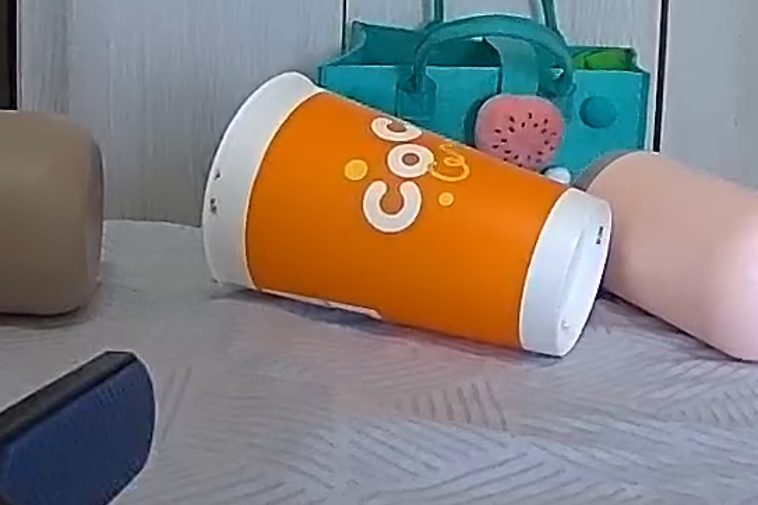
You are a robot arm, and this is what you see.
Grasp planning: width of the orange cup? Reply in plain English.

The width across the orange cup works out to 69 millimeters.

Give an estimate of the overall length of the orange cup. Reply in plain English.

At full length, the orange cup measures close to 148 millimeters.

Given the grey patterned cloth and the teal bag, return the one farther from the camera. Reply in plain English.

Between the teal bag and the grey patterned cloth, the one that lies farther from the camera is the teal bag.

